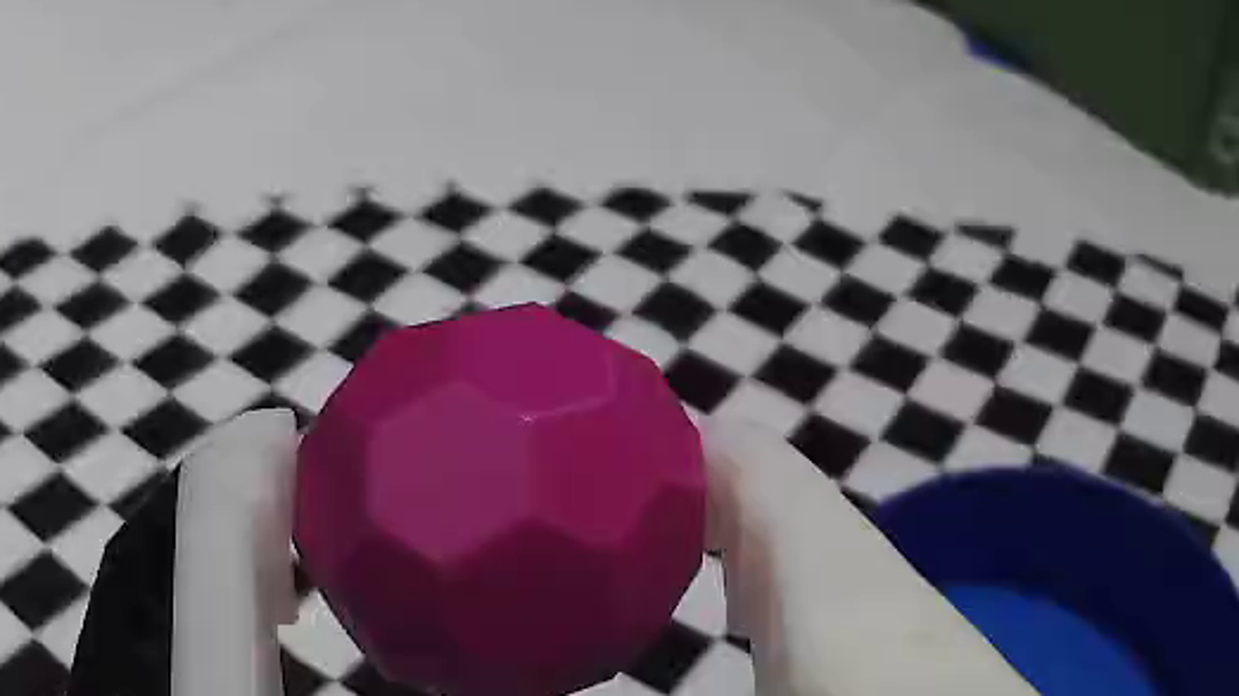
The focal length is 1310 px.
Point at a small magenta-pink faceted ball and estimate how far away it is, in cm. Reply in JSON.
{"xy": [504, 476], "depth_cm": 10.4}
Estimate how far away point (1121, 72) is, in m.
0.449
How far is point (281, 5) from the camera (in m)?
0.523
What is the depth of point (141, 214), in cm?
40.1
